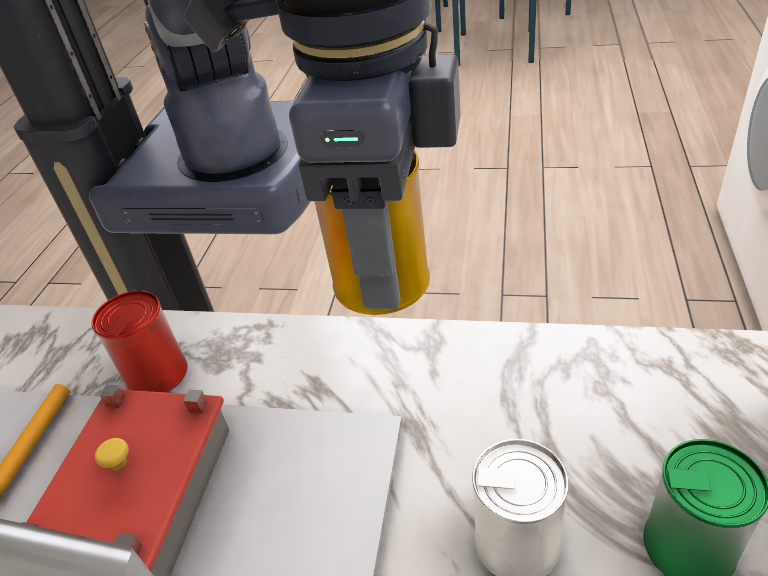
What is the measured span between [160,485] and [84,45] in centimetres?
67.3

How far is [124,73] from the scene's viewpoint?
3689 millimetres

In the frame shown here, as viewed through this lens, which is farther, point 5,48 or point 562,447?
point 5,48

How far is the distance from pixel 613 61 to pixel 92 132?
2.783 meters

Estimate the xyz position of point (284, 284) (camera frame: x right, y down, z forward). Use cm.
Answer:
(-32.4, -1.1, 211.9)

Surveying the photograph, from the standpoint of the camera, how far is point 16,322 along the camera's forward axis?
73.5 cm

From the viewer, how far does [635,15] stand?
11.434 feet

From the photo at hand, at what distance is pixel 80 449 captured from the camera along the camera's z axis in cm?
52.2

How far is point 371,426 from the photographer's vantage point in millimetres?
561

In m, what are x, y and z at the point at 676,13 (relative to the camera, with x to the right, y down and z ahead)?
(1.550, -1.454, 3.443)

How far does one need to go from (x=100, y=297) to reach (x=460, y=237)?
1.226 meters

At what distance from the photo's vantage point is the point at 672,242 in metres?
2.059

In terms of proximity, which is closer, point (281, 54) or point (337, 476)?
point (337, 476)

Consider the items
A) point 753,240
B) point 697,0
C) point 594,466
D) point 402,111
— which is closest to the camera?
point 402,111

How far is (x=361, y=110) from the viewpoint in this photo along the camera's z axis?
27.3 cm

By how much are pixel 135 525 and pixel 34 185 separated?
2.772m

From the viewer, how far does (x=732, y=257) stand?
197.6 cm

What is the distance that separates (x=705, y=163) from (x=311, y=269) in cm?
148.0

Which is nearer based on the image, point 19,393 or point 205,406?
point 205,406

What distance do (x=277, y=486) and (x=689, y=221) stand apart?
197.2 centimetres

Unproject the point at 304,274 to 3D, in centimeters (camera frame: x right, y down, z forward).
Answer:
(-26.3, -4.5, 214.6)

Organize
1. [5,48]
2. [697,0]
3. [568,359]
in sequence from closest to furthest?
[568,359] < [5,48] < [697,0]

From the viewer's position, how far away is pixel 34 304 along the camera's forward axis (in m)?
2.188
